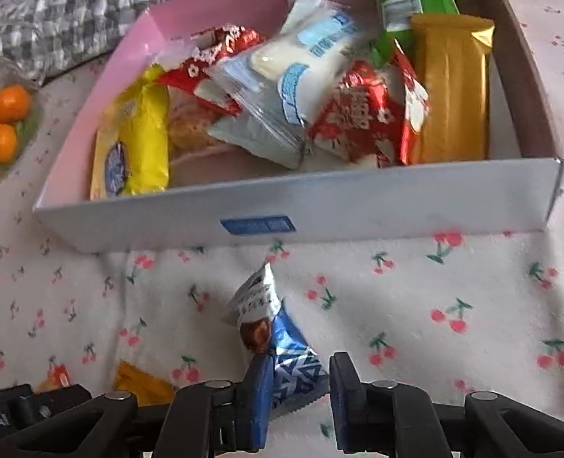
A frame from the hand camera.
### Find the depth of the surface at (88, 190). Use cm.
25.9 cm

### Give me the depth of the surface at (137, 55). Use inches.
12.1 in

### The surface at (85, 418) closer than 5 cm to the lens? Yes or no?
no

